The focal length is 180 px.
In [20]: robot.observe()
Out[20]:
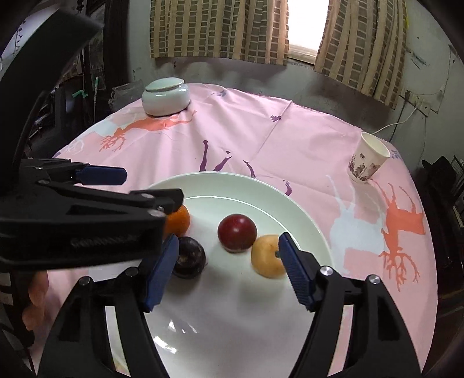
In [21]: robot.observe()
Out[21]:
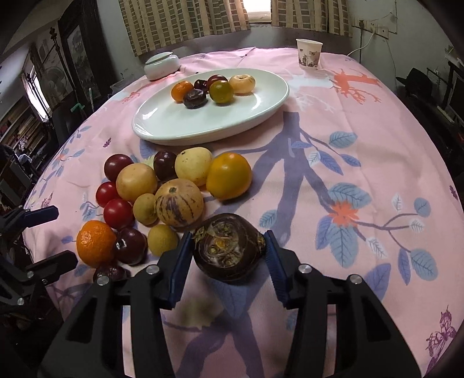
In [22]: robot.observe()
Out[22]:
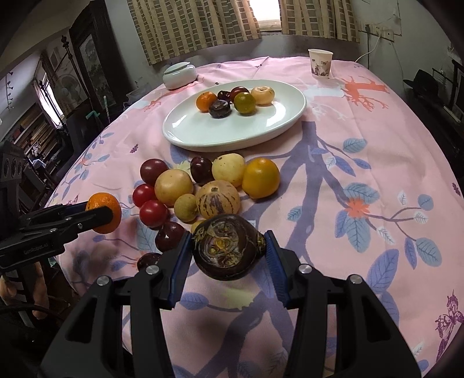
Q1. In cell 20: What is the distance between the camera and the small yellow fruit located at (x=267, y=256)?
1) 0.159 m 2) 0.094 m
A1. 1)

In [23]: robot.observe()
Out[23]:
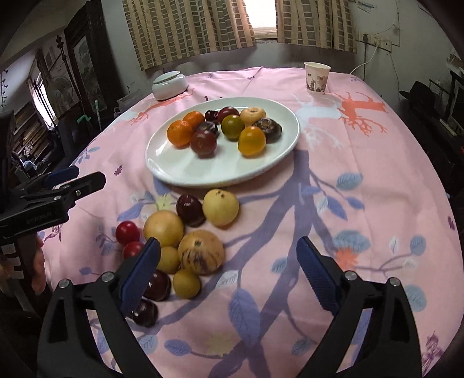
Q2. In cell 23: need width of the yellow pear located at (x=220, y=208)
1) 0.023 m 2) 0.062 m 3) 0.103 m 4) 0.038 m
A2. 4)

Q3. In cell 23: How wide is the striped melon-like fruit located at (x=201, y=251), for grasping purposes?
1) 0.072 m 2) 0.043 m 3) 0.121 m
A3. 2)

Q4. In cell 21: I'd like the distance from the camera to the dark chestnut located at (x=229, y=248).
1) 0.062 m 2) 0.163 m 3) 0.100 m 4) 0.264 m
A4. 3)

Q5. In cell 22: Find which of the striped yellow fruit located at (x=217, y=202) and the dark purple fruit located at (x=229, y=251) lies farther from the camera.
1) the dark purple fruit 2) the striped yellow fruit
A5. 2)

